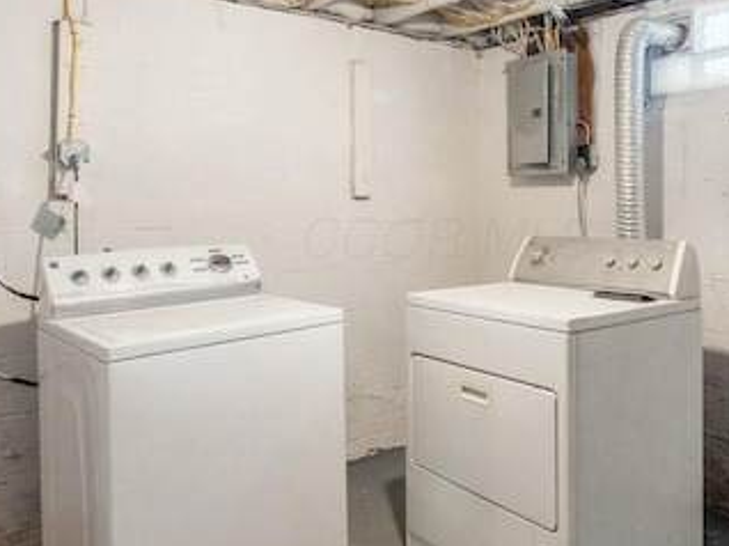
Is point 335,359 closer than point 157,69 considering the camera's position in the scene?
Yes

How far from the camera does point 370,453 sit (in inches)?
131

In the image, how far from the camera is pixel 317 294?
10.1ft

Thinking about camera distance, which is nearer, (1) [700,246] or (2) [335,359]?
(2) [335,359]

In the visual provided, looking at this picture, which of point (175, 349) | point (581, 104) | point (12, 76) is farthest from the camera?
point (581, 104)

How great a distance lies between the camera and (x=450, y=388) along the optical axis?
7.16 ft

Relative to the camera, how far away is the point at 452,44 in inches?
134

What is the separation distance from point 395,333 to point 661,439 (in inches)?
60.6

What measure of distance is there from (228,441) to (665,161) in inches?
78.6

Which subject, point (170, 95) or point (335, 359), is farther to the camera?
point (170, 95)

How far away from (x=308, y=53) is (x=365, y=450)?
185cm

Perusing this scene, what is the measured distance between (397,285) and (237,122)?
1.08 meters

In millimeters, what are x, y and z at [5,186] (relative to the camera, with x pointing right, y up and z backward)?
(-1176, 295, -2408)

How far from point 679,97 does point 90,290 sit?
227 cm

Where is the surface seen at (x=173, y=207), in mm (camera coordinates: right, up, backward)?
(-717, 258, -2699)

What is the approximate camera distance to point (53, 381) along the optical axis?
207 cm

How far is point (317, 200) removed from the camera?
3.04 m

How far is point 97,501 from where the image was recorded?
1.80 meters

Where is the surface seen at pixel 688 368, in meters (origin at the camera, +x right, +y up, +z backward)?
(1.04, -0.30, -2.07)

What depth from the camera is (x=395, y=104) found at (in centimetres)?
323

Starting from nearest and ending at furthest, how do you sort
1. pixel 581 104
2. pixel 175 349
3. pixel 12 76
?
1. pixel 175 349
2. pixel 12 76
3. pixel 581 104

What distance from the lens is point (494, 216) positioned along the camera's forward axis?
11.4ft

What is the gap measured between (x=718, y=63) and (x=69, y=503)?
2636mm
